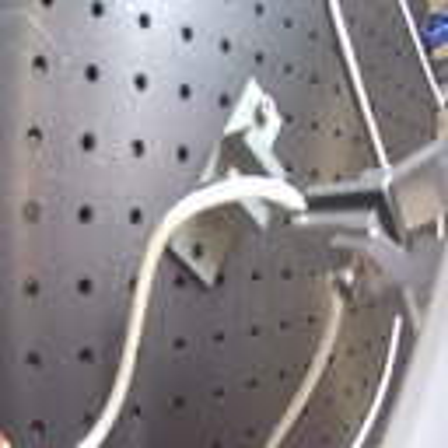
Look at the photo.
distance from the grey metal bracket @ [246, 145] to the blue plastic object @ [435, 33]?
12.1 inches.
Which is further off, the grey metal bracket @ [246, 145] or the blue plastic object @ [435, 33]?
The blue plastic object.
